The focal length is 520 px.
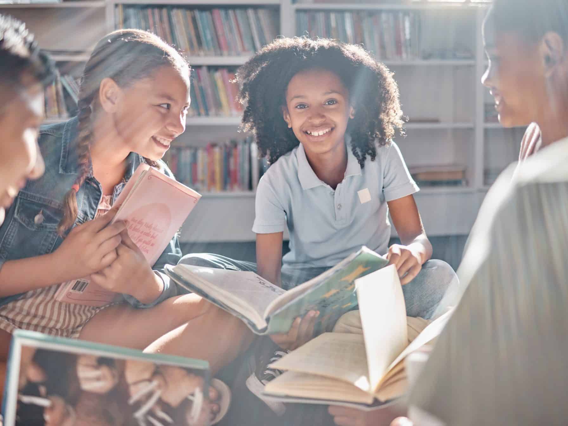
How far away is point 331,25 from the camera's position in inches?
107

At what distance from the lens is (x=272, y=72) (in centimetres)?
151

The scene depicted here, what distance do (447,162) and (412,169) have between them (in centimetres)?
30

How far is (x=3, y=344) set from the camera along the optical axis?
931 mm

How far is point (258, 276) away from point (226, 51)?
1.95 m

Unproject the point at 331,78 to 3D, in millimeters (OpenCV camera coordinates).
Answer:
(129, -361, 1388)

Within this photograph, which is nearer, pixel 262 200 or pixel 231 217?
pixel 262 200

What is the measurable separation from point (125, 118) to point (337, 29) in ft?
6.17

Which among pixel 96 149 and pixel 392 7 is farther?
pixel 392 7

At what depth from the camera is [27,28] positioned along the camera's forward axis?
2.89 m

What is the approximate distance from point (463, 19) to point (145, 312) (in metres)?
2.59

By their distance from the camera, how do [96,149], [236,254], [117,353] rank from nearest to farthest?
1. [117,353]
2. [96,149]
3. [236,254]

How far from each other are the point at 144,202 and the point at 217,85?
1889mm

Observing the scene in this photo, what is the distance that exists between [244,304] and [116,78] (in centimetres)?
61

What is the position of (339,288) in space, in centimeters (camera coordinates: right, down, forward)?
(9, 12, 82)

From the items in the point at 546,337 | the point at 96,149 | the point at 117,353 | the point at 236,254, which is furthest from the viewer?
the point at 236,254

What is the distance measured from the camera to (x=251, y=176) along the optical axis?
2.82 metres

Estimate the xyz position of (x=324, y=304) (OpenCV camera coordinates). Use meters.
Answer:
(0.07, 0.16, 0.88)

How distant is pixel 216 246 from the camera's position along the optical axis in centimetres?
282

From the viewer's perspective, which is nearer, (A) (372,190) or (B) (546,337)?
(B) (546,337)

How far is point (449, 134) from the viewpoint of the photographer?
3145mm

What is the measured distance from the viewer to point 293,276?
138 cm

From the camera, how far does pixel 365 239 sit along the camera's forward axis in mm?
1354
